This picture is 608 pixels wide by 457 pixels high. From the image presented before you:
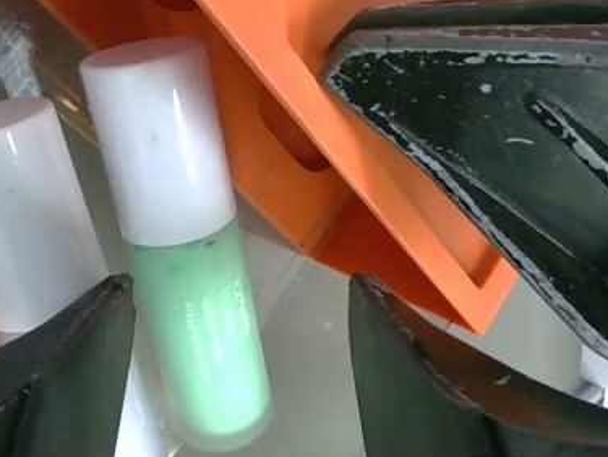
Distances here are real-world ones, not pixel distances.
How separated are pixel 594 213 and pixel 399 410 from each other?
0.057 metres

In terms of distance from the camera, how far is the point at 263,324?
1.094 ft

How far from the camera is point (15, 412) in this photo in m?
0.072

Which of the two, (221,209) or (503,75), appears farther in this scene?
(221,209)

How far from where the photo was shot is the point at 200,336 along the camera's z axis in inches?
6.47

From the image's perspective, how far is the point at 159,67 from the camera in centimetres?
13.5

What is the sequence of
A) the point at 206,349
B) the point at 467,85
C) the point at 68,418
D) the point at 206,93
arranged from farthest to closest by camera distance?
the point at 206,349
the point at 206,93
the point at 467,85
the point at 68,418

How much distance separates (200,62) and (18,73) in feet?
0.361

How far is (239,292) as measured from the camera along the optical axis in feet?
0.551

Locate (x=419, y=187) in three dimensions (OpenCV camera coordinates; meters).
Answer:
(0.026, -0.010, 0.149)

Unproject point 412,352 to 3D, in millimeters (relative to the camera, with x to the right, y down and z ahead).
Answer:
(16, 18, 97)

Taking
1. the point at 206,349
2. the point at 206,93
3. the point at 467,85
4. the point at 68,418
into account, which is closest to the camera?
the point at 68,418

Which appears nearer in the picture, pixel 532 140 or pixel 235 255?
pixel 532 140

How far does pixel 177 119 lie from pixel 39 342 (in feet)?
0.206

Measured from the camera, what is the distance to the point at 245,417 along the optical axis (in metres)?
0.181

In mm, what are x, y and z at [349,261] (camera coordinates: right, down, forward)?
(15, 11, 222)

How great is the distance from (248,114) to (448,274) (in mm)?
76

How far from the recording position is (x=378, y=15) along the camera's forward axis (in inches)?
4.80

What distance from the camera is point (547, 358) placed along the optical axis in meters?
0.568

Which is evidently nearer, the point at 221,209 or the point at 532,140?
the point at 532,140

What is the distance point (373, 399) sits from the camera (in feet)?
0.379
